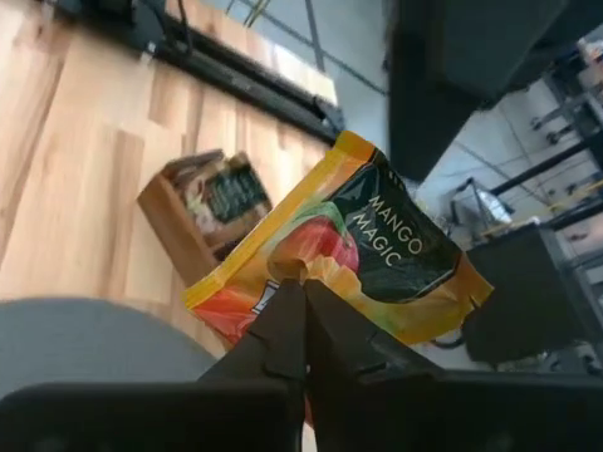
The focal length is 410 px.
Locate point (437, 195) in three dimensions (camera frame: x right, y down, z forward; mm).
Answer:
(967, -220, 3021)

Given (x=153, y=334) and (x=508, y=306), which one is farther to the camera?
(x=508, y=306)

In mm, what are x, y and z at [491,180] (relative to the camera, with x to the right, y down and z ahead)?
(1678, -406, 3783)

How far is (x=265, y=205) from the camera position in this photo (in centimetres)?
37.5

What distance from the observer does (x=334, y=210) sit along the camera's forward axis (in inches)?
5.11

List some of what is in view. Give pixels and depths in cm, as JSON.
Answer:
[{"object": "orange-yellow tea sachet", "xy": [347, 245], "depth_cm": 12.9}]

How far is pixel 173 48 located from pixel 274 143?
17.6cm

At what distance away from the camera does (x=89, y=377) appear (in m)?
0.282

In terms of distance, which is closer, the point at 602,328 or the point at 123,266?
the point at 123,266

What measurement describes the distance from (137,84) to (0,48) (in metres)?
0.132

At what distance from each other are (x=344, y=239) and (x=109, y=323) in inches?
10.02

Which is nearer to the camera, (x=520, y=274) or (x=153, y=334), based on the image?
(x=153, y=334)

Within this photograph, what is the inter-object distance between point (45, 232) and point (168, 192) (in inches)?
4.07

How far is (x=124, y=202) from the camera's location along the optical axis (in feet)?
1.202

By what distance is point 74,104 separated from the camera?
0.377 m

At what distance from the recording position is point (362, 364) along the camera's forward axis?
64mm

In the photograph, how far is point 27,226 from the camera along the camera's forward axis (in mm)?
298

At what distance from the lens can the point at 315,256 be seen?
0.414ft
